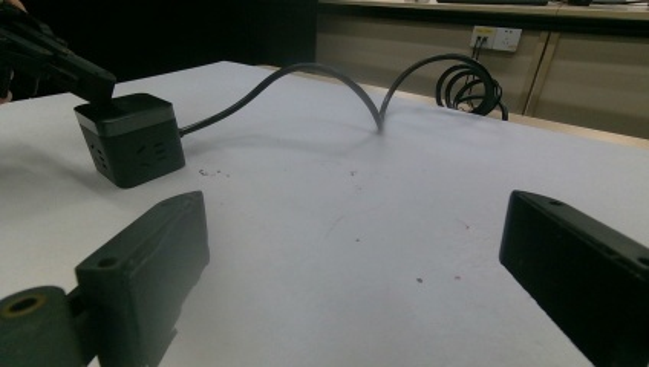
1. Tell me the distance from the viewpoint to the cube. Measure in mm. Just the number.
251
